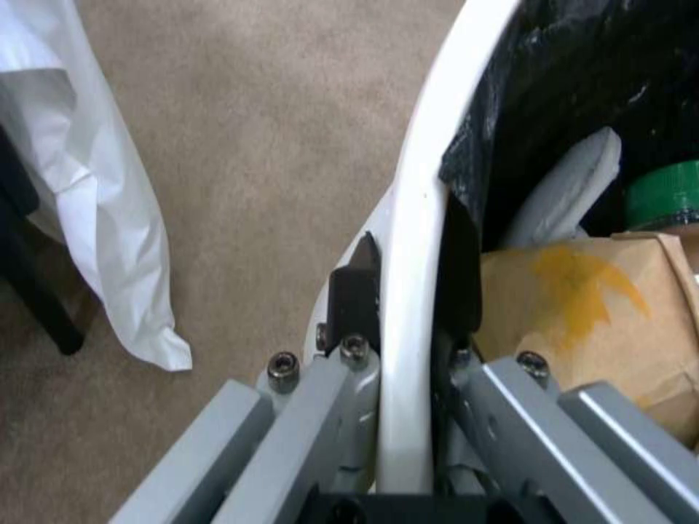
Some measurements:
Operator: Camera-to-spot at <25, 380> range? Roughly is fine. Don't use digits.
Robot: Four hundred eighteen millimetres.
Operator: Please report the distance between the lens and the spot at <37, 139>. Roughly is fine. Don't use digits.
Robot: Two hundred eighty-four millimetres.
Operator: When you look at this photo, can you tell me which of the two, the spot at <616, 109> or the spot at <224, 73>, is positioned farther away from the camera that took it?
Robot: The spot at <224, 73>.
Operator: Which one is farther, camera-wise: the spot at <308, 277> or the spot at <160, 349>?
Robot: The spot at <308, 277>.
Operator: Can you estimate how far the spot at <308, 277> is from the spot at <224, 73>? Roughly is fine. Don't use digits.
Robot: Four hundred thirteen millimetres.
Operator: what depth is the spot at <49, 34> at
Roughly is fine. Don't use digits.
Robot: Two hundred fifty-six millimetres.
